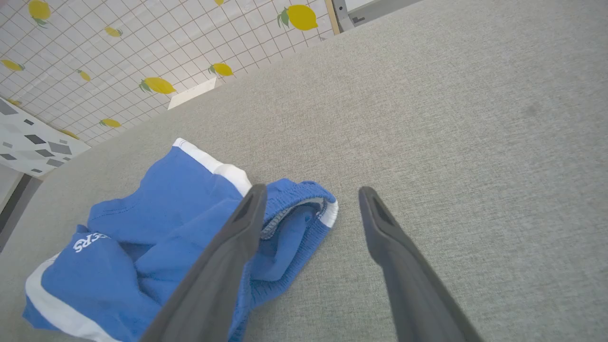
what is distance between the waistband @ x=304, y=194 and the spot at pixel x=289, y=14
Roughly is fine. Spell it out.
Thirty inches.
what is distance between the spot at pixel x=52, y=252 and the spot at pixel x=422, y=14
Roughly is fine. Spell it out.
Twenty-three inches.
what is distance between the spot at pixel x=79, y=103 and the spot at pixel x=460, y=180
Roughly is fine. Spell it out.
Fifty-one inches.
